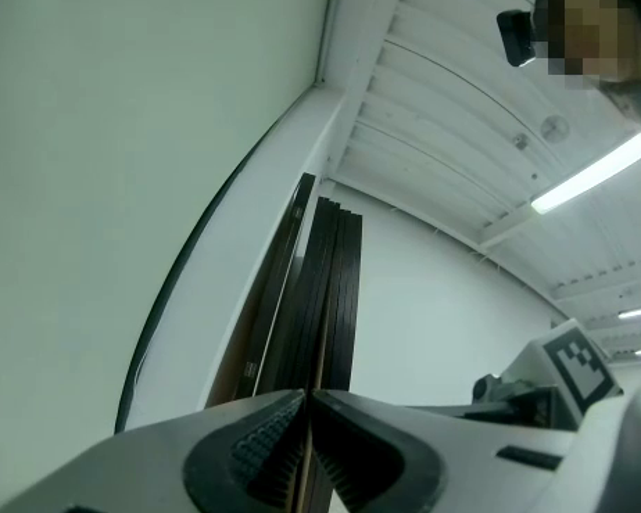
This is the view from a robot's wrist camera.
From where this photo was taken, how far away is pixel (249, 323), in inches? 29.1 inches
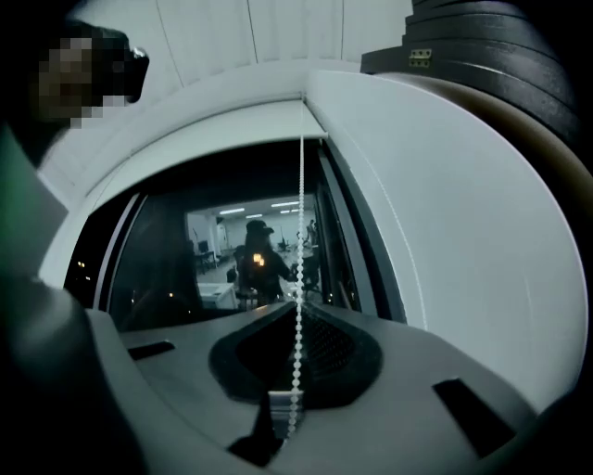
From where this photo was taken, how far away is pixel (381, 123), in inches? 7.8 inches
